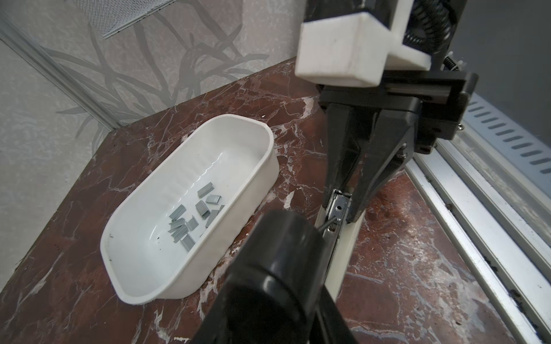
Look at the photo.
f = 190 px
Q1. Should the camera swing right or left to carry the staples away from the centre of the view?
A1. right

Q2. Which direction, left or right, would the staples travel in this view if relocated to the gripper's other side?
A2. right

